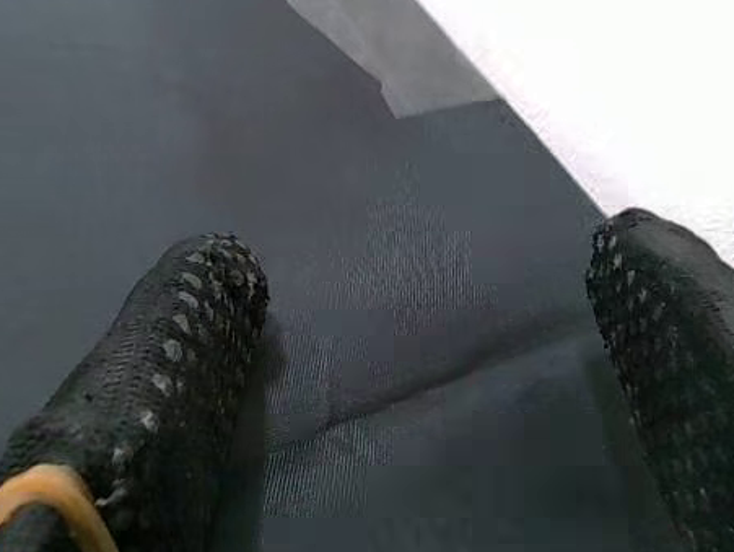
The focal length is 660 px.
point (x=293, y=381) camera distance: 0.111 m.
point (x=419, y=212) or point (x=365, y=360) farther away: Point (x=419, y=212).
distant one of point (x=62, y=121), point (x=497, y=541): Point (x=62, y=121).
